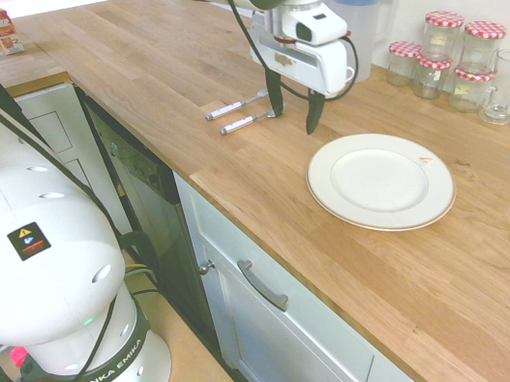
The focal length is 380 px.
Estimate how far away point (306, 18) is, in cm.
52.9
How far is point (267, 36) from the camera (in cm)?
62.2
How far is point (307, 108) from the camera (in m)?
0.64
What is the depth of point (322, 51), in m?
0.53
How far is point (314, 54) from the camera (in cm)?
56.1
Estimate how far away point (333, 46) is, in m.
0.54
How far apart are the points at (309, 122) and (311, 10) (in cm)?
18.2
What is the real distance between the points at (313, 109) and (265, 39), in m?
0.14
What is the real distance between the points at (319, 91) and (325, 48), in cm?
8.2
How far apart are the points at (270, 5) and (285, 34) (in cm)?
9.2
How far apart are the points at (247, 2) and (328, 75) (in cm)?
15.3
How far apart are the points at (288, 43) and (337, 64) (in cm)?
8.4
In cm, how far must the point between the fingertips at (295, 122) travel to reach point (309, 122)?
5.5
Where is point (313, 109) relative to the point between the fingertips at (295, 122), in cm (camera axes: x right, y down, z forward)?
3.0, -1.3, -7.1
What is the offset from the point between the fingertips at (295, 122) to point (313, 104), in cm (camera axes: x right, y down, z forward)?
3.0, -2.0, -7.7
